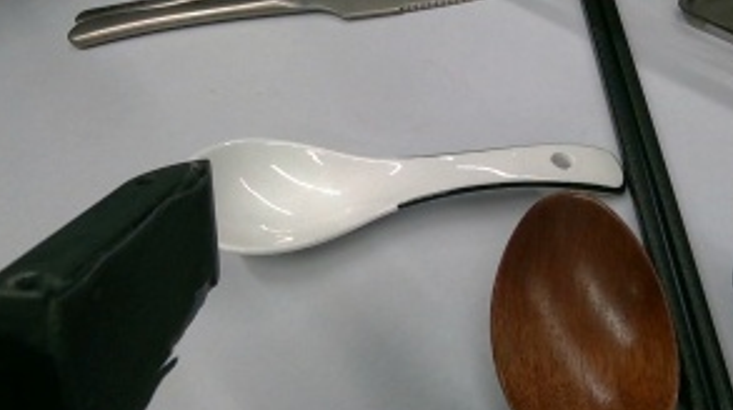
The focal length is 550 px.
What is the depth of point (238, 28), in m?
0.253
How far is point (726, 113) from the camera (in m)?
0.177
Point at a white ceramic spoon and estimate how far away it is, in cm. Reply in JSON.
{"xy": [301, 193], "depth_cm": 16.5}
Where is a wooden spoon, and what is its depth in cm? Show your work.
Position in the image: (581, 318)
Edge pixels: (491, 315), (669, 315)
Size in pixels = 669 − 491 = 178 px
Actual size ≈ 4.1 cm
Distance from the camera = focal length × actual size / size in pixels = 550 × 4.1 / 178 = 12.7 cm
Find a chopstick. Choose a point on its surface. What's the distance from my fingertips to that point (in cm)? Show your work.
Where the fingertips would meet: at (463, 169), depth ≈ 11.2 cm
Chopstick: at (706, 376), depth ≈ 12.4 cm
Ahead = object depth − fingertip depth = 12.4 − 11.2 = 1.2 cm
Right of the fingertips ≈ 5.7 cm
Down from the fingertips ≈ 4.8 cm
Distance = √(ahead² + right² + down²) = √(1.2² + 5.7² + 4.8²) = 7.5 cm
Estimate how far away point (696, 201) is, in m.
0.157
